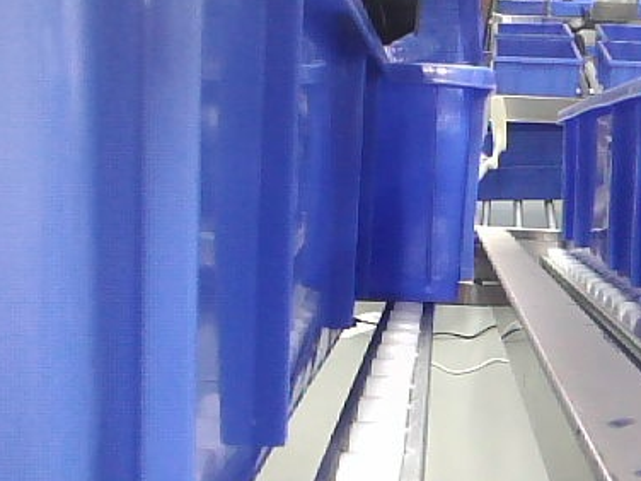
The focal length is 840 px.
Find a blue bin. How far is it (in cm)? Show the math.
Location: (425, 128)
Edge pixels: (409, 300), (435, 66)
Apparent size = sqrt((435 - 409)^2 + (300 - 66)^2) = 235 px
True size ≈ 17.9 cm
Distance from the camera = focal length * true size / apparent size = 840 * 17.9 / 235 = 64.0 cm
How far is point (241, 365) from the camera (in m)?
0.26
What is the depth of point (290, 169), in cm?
26.5
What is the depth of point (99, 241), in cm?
16.5
